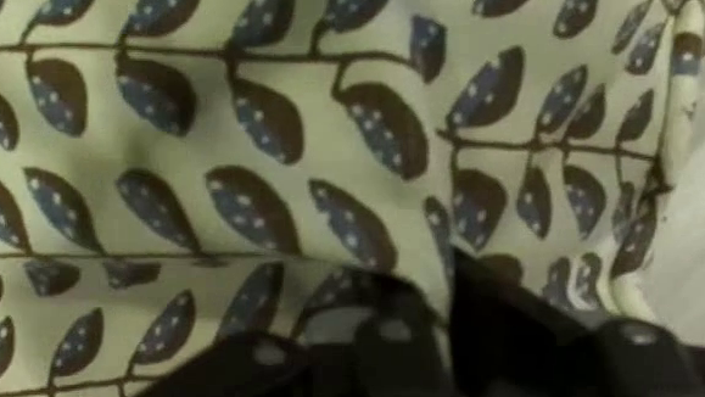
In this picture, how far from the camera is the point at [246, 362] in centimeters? The point at [246, 362] sits 11.7 centimeters from the camera.
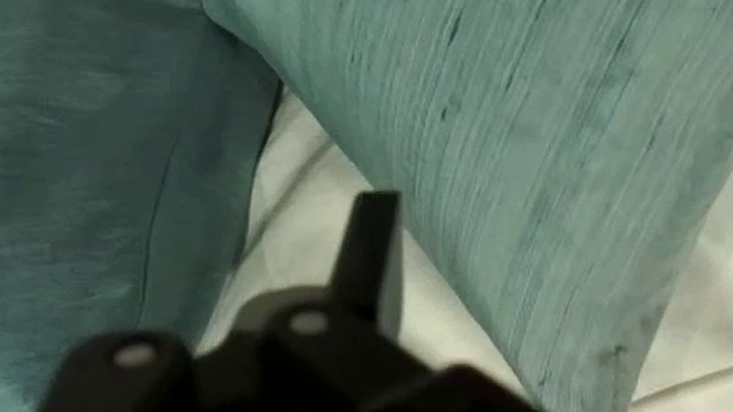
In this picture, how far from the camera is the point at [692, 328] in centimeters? The point at [692, 328] sits 41.6 centimeters from the camera.
